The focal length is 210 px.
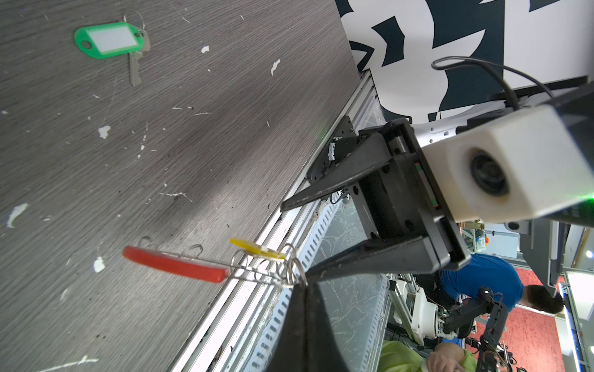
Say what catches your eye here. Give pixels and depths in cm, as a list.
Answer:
- grey metal key [135, 68]: 19.5 cm

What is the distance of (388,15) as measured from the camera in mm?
502

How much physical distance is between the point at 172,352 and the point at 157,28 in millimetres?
309

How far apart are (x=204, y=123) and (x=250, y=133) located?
6.3cm

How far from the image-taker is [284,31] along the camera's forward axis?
0.347 m

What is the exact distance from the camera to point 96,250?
6.84 inches

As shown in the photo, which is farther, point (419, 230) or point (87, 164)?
point (87, 164)

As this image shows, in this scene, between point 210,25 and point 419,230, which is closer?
point 419,230

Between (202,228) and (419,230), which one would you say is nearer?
(419,230)

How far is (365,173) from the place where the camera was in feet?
0.454

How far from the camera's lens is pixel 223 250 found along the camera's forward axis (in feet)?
0.845

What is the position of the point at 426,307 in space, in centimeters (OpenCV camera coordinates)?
(46.0, 45.9, 78.4)

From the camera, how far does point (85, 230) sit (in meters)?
0.169

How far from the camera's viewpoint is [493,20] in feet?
1.404

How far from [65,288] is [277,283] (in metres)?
0.220

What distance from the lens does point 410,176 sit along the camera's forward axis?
13.7 centimetres

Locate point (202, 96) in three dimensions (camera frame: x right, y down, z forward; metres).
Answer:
(-0.120, -0.089, 0.243)

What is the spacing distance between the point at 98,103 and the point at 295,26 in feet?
1.035
